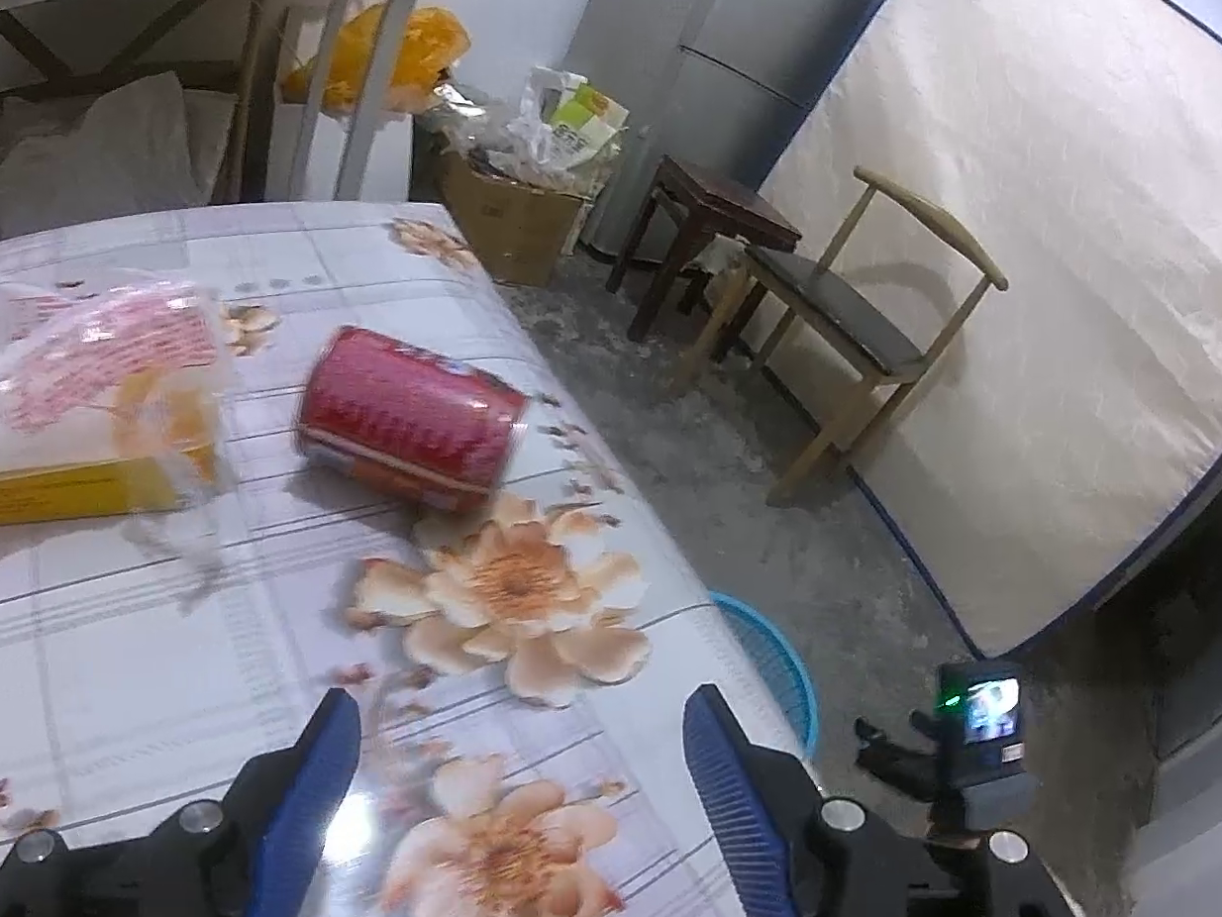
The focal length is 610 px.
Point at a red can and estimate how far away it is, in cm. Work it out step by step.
Position in the image: (430, 428)
Edges: (384, 492), (434, 354)
Span in pixels = sqrt((434 - 384)**2 + (492 - 354)**2) = 147 px
True span ~ 6.1 cm
Depth = focal length * true span / span in pixels = 610 * 6.1 / 147 = 25.3 cm
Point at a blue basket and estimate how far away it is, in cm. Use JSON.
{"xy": [776, 661], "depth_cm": 69.2}
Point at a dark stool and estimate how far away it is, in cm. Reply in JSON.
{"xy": [710, 205], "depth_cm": 117.2}
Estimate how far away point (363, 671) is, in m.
0.218
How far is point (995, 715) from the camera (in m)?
0.324
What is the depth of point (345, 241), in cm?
41.1
